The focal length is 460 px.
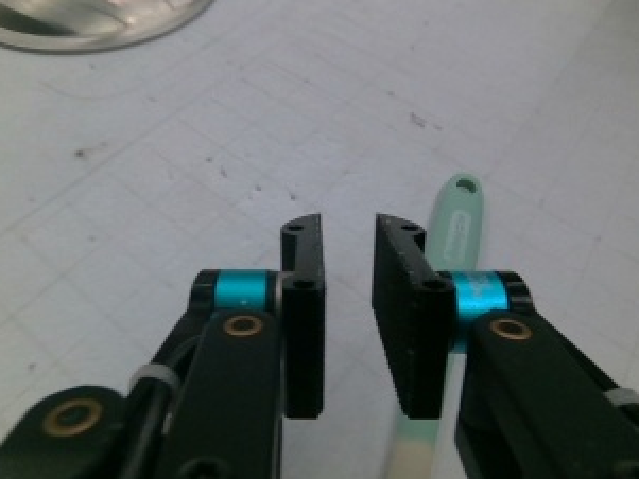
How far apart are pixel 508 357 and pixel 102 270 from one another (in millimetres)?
137

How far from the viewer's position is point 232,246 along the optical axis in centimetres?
16.6

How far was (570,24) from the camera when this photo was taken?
0.901ft

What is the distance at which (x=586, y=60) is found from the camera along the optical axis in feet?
0.835

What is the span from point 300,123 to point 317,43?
65 mm

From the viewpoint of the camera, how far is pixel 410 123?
8.35 inches

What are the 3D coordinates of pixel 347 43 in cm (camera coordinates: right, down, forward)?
(1.4, -10.5, 24.6)

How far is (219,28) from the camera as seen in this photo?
0.244 metres

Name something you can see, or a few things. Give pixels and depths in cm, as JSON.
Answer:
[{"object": "handle", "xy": [453, 227], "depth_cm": 17.4}]

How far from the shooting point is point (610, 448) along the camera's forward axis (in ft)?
0.163

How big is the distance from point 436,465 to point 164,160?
0.485ft

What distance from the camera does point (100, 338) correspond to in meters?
0.143

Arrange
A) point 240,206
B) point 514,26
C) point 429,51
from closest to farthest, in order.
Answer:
1. point 240,206
2. point 429,51
3. point 514,26

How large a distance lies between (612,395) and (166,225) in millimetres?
145

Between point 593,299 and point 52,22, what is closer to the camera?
point 593,299

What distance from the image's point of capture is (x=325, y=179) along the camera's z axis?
189mm

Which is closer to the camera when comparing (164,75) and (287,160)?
(287,160)

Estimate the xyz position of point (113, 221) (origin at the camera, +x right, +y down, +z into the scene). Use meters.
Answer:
(-0.077, -0.007, 0.168)
